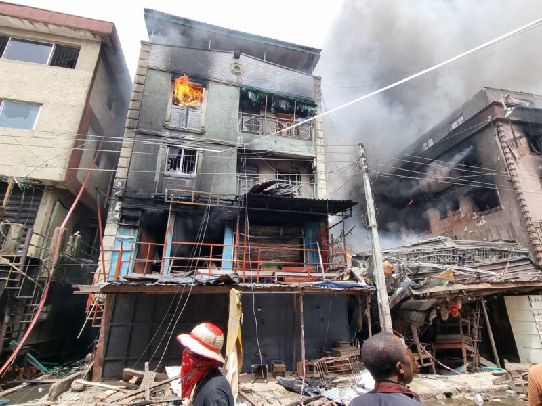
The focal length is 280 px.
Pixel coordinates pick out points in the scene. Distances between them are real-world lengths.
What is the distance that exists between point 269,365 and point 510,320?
10.7 m

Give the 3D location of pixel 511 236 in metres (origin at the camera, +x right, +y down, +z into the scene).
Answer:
(16.98, 2.36, 18.80)

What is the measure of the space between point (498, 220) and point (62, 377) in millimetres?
26746

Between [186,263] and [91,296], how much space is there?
4.03 m

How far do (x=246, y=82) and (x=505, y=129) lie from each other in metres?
19.7

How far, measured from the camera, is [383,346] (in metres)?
1.90

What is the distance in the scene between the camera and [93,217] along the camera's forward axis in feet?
57.2

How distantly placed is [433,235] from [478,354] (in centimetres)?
1701

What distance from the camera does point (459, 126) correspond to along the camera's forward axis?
24.6 m

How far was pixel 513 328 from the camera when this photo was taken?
1154cm

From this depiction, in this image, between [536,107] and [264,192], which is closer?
[264,192]

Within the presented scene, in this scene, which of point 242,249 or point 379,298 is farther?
point 242,249

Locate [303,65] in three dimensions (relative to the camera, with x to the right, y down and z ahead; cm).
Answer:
(249, -1012, 2068)

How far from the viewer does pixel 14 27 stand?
16.0 metres

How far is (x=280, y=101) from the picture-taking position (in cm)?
1753

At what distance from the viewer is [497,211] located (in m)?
20.1

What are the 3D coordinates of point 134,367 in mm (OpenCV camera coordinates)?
(-4779, 5805, 10284)

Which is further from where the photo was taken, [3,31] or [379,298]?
[3,31]

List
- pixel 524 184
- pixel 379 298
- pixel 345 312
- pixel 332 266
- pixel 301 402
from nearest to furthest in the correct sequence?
1. pixel 301 402
2. pixel 379 298
3. pixel 345 312
4. pixel 332 266
5. pixel 524 184

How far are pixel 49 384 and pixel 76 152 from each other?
1013 cm

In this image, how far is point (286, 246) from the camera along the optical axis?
1494 cm

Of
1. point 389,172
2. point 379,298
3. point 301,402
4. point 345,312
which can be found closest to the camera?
point 301,402

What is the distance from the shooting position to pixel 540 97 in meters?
22.7
